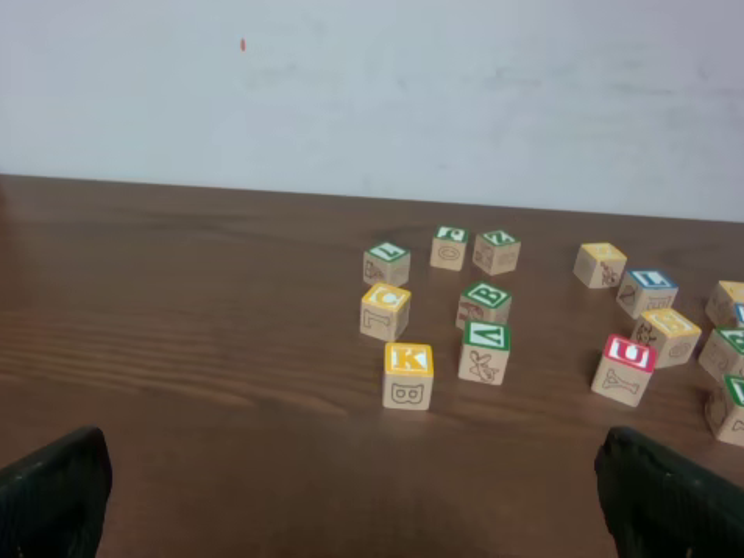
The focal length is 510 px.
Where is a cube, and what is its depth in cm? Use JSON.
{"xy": [666, 331], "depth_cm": 35.4}
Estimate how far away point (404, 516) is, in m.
0.262
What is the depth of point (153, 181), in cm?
64.3
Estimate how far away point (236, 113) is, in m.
0.587
